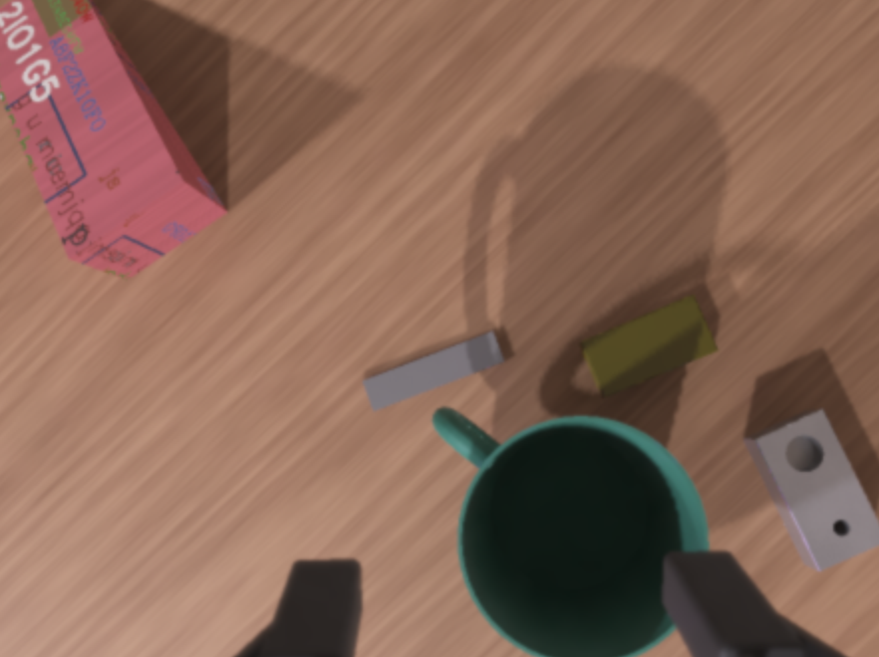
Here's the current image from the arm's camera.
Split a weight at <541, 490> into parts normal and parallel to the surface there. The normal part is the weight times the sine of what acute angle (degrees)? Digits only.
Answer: 90
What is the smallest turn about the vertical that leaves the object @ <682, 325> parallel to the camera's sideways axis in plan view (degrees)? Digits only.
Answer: 22
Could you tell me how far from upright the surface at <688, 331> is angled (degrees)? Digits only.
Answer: 90
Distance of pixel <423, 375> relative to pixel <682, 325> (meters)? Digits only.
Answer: 0.120
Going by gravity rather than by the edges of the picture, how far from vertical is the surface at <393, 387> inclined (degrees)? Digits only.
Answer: 90
